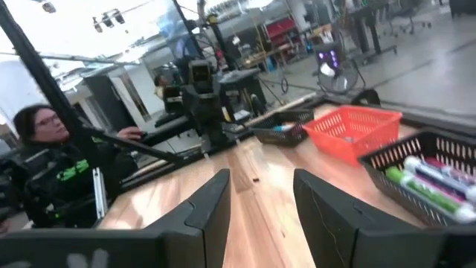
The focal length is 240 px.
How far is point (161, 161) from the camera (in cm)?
81.8
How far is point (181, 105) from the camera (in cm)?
57.4
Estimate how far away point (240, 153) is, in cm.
66.7
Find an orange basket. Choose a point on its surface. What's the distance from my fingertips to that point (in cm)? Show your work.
Where the fingertips would meet: pixel (261, 176), depth ≈ 10.9 cm
Orange basket: pixel (351, 132), depth ≈ 52.0 cm
Ahead = object depth - fingertip depth = 52.0 - 10.9 = 41.1 cm
Right of the fingertips ≈ 23.3 cm
Down from the fingertips ≈ -2.4 cm
Straight-line distance = sqrt(ahead^2 + right^2 + down^2) = sqrt(41.1^2 + 23.3^2 + (-2.4)^2) = 47.3 cm
